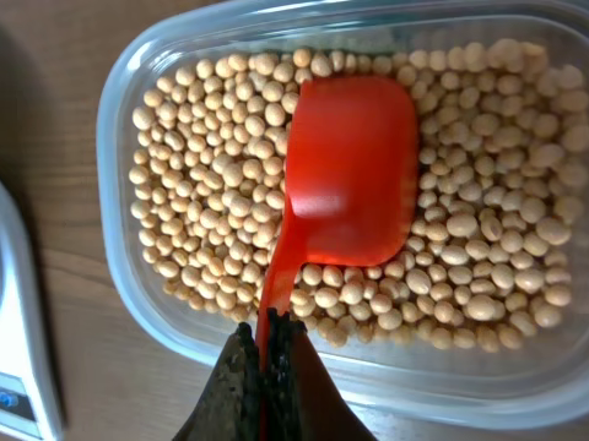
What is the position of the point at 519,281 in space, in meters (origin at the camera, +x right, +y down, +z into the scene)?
(0.066, 0.018, 0.124)

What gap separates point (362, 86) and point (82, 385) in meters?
0.27

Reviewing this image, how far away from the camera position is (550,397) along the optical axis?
4.31 inches

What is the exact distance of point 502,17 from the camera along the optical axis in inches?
4.48

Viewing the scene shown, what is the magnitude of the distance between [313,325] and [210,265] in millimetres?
43

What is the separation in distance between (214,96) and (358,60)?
49 mm

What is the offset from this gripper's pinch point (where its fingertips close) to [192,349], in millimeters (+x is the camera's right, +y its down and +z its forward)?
(-27, 12, 46)

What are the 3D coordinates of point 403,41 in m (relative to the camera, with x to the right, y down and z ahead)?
(0.032, -0.054, 0.122)

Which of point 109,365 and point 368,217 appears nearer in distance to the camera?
point 368,217

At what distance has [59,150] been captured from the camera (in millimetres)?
236

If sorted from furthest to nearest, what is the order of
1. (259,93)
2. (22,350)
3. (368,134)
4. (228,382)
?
1. (22,350)
2. (259,93)
3. (368,134)
4. (228,382)

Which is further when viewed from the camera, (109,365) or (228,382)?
(109,365)

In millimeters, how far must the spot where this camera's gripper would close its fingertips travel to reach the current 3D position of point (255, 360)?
15

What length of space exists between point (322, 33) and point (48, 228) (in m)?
0.22

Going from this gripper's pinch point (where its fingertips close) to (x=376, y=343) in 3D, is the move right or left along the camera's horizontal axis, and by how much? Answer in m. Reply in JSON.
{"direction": "right", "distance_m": 0.036}

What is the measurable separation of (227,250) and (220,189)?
0.02 m

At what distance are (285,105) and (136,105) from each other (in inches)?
2.07

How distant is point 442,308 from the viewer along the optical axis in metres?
0.13

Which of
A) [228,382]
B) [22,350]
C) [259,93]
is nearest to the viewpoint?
[228,382]

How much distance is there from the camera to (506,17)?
0.11 meters

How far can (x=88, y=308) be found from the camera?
25.2cm

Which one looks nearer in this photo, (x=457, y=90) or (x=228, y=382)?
(x=228, y=382)

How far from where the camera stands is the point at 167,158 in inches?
5.62

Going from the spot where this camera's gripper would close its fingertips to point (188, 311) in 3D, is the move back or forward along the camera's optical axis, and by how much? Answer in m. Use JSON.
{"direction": "forward", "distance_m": 0.052}

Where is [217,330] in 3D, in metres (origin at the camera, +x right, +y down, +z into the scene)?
(-0.028, 0.040, 0.143)

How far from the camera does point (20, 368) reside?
25.4 centimetres

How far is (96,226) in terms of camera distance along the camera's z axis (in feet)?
0.78
